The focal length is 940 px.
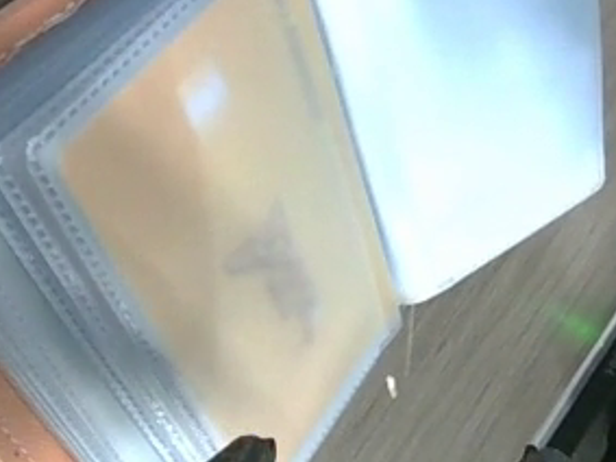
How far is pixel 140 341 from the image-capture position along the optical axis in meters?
0.146

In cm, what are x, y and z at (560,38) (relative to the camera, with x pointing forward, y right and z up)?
(20.9, 5.6, 4.2)

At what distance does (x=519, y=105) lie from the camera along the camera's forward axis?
206 mm

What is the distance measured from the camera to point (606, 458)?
0.336 m

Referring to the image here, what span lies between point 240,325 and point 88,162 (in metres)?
0.043

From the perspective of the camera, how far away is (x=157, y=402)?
0.152 meters

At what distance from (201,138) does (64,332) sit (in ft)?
0.112

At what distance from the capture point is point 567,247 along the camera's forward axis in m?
0.279

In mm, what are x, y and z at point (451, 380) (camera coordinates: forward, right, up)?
(254, 40, -41)

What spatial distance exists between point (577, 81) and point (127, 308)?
0.418 ft

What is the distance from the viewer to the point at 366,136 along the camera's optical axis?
174 millimetres

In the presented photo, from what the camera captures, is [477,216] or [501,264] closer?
[477,216]

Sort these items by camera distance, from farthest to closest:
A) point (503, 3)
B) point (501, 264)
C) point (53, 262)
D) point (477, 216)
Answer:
point (501, 264)
point (477, 216)
point (503, 3)
point (53, 262)

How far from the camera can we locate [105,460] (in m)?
0.153

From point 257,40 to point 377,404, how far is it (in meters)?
0.114

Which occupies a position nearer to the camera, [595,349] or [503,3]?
[503,3]

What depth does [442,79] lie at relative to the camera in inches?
7.28

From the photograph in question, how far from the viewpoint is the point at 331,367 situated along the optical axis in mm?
184

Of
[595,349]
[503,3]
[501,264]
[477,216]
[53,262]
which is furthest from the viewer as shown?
[595,349]

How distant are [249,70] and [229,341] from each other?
4.4 centimetres

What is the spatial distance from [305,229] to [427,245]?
4.3cm

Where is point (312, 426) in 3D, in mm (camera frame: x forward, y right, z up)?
(184, 1, -38)

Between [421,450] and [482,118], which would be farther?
[421,450]
